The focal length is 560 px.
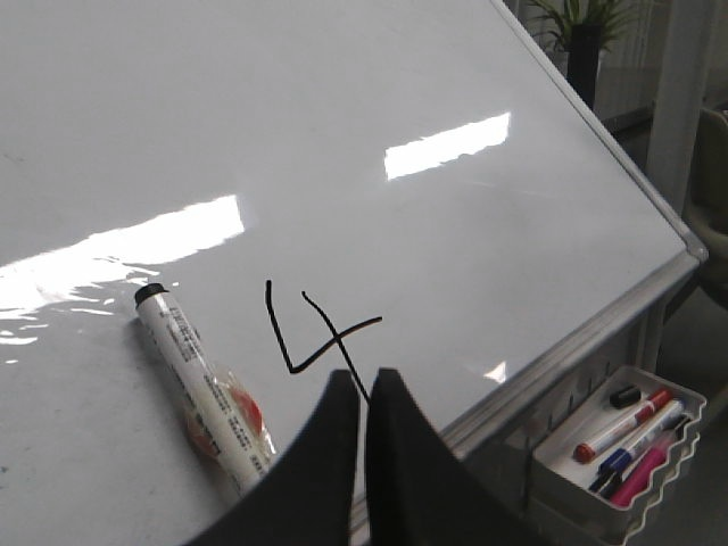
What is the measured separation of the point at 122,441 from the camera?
0.746ft

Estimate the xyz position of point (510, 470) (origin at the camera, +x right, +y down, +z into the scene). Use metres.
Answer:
(0.124, 0.187, 0.480)

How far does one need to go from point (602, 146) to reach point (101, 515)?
0.507 metres

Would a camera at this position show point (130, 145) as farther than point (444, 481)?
Yes

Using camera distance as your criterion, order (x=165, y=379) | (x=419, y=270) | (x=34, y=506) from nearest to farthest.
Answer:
(x=34, y=506) < (x=165, y=379) < (x=419, y=270)

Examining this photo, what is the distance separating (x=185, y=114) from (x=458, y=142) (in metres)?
0.211

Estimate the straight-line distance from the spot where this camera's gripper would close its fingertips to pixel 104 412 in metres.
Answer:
0.158

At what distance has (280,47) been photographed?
1.267 feet

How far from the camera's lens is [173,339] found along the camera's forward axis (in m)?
0.235

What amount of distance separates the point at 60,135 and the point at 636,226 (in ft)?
1.486

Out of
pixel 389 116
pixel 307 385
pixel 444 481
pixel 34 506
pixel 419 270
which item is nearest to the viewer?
pixel 444 481

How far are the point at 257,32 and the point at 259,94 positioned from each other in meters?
0.057

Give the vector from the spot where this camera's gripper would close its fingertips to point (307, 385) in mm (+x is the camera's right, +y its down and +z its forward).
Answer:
(-28, 33, 160)

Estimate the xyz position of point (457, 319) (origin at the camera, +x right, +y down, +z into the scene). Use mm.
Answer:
(57, 42, 344)

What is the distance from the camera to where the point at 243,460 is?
0.223 metres

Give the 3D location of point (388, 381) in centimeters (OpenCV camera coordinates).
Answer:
(0.5, 2.5, 10.6)

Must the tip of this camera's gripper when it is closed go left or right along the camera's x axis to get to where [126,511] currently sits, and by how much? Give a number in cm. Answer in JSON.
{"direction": "left", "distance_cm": 9.1}

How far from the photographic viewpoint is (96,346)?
24.0 centimetres

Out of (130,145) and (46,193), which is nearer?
(46,193)

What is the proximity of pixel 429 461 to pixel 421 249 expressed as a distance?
28.1 cm

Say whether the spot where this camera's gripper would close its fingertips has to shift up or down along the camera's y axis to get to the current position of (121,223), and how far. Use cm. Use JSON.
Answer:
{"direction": "up", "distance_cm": 4.6}

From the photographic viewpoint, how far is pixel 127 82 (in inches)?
12.14

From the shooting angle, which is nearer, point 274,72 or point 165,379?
point 165,379

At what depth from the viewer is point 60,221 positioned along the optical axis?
256mm

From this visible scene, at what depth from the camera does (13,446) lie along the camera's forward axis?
0.210 metres

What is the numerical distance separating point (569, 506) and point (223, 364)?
1.187 ft

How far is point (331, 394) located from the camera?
3.90 inches
